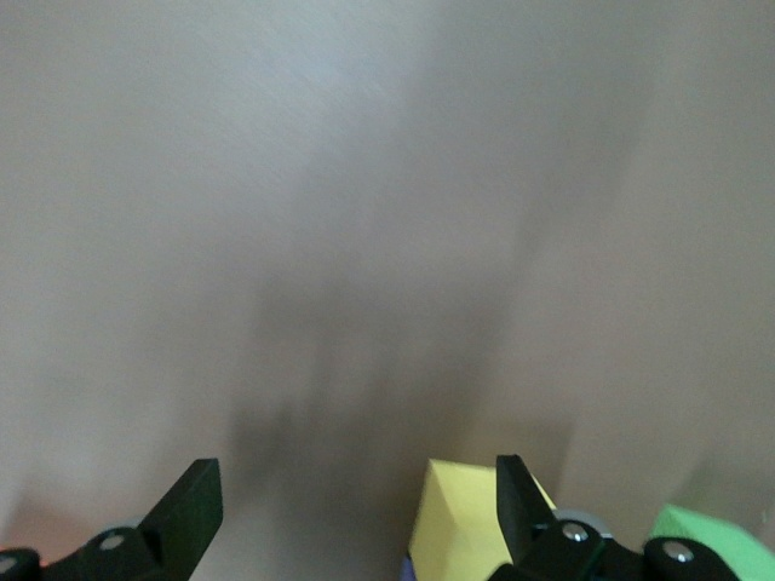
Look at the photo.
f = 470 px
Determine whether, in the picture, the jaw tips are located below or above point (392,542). above
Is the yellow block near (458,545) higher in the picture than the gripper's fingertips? no
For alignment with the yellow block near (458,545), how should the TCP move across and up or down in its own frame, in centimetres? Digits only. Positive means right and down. 4.2, 5.9
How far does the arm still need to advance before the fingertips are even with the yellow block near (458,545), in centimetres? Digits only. 3.8
